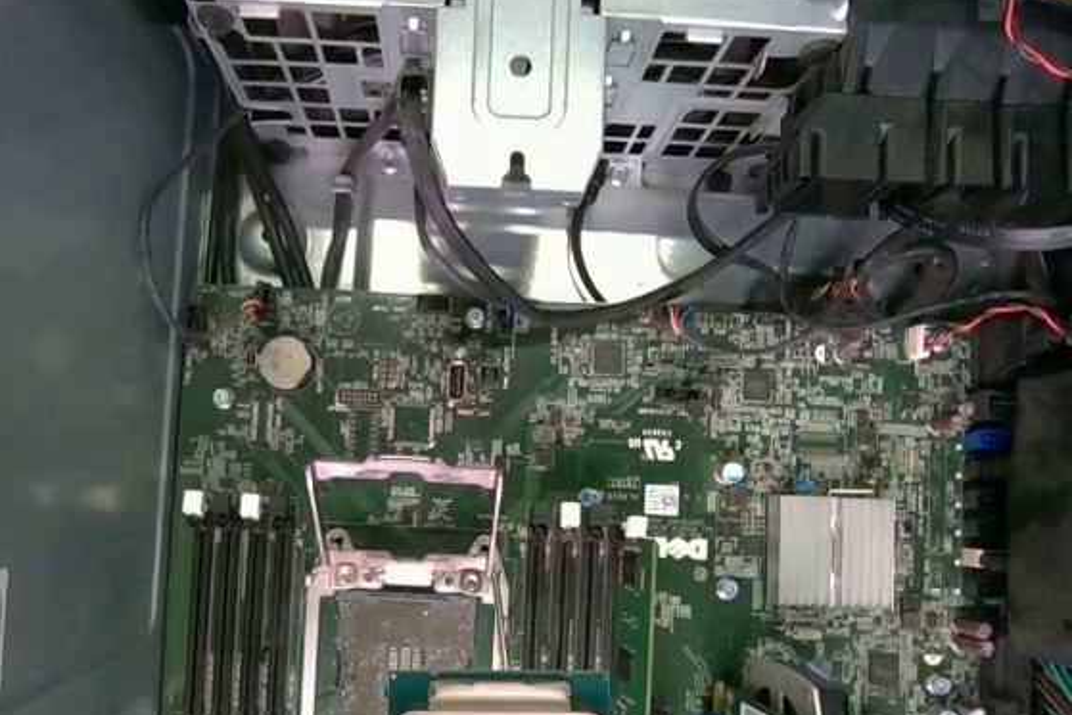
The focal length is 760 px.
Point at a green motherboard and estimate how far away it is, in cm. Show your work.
Position in the image: (643, 449)
Endpoints: (172, 564), (959, 591)
Size in the image = √((959 − 172)² + (591 − 564)²) = 787 px
True size ≈ 29.9 cm
Distance = focal length × true size ÷ size in the image = 760 × 29.9 ÷ 787 = 28.9 cm
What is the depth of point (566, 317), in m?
0.281
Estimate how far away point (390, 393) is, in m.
0.291
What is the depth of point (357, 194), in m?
0.310
